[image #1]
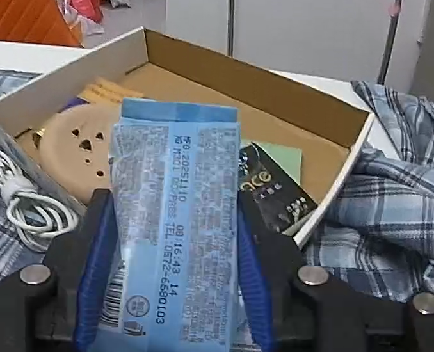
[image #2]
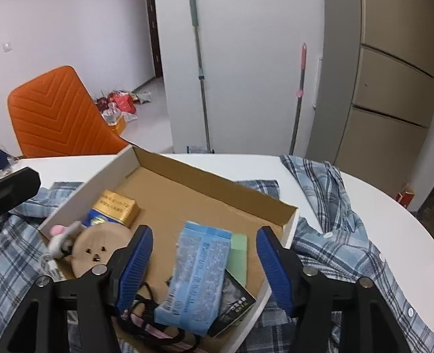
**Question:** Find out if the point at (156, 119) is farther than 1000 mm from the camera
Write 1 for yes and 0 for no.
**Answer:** 1

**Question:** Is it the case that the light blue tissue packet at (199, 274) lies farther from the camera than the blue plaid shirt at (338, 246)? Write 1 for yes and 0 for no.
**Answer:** 0

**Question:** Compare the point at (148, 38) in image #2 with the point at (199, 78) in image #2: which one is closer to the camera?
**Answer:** point at (199, 78) in image #2

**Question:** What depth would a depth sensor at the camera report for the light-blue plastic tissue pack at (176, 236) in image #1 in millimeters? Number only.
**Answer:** 104

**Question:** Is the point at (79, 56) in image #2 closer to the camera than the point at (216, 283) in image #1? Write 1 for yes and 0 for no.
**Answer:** 0

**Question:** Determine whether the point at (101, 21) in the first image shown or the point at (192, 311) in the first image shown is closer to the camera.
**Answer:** point at (192, 311) in the first image shown

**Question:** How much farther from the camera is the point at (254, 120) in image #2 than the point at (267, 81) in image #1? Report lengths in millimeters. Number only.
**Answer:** 959

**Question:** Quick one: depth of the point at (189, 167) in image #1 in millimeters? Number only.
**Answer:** 113

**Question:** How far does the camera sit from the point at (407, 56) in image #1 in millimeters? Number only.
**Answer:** 1260

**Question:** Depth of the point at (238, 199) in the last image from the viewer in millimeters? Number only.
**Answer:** 231

